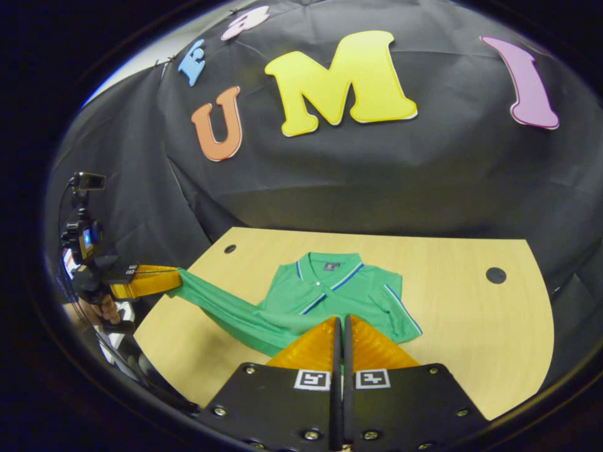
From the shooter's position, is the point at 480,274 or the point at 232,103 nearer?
the point at 480,274

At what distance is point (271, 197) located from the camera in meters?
0.67

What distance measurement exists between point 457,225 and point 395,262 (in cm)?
21.1

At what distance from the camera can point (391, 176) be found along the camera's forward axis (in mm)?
426

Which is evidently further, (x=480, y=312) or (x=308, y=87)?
(x=308, y=87)

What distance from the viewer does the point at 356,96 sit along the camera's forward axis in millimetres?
350

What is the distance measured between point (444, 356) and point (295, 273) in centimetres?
41.7

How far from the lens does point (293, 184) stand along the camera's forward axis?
590 millimetres

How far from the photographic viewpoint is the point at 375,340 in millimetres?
94

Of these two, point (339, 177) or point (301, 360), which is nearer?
point (301, 360)

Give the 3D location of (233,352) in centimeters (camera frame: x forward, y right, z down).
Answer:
(34.7, -17.0, 31.0)

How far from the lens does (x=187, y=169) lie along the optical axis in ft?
2.70

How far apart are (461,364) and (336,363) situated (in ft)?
1.05

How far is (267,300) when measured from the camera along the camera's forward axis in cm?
45.7

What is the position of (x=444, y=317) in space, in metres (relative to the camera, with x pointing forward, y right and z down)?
(0.274, 0.263, 0.202)

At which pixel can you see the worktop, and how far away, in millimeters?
[490,339], 179 millimeters

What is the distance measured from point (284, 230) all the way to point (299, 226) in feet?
0.26

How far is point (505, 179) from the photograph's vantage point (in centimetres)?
26.5
